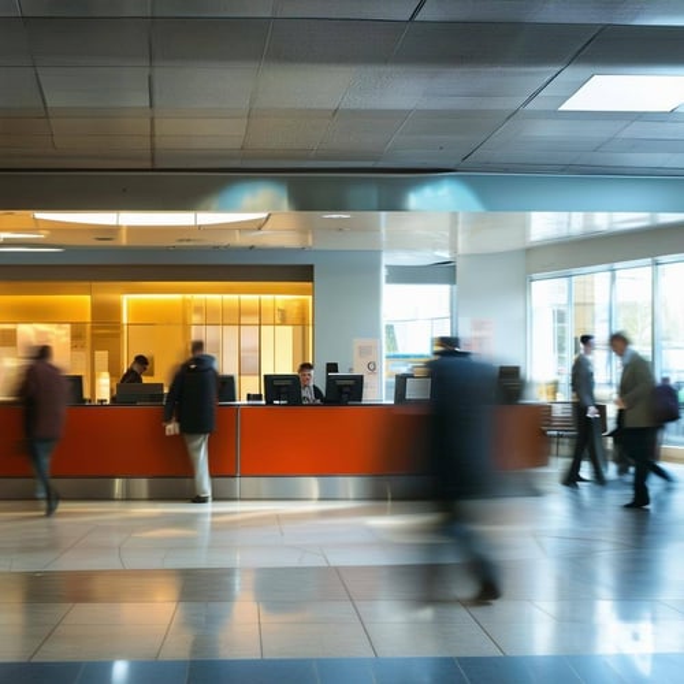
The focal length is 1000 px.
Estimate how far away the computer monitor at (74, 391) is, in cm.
1318.4
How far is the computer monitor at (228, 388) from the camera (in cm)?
1293.8
